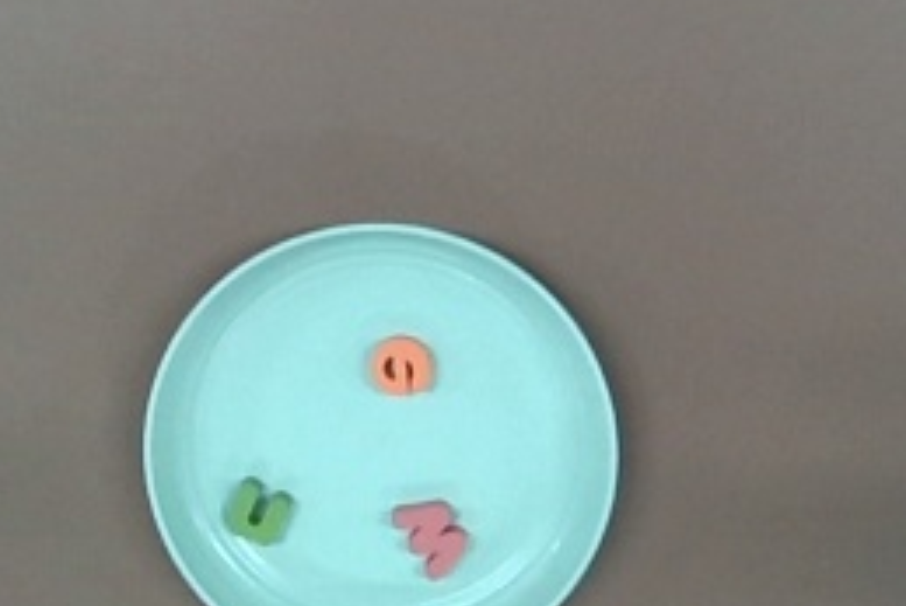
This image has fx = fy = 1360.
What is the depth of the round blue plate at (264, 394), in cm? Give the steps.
Real size ≈ 19.9 cm
Opposite edges: (145, 451), (617, 451)
Apparent size = 617 - 145 = 472 px
Distance = focal length × real size / apparent size = 1360 × 19.9 / 472 = 57.3 cm
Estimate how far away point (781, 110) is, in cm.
56.4
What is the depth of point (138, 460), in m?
0.597
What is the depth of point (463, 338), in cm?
57.5
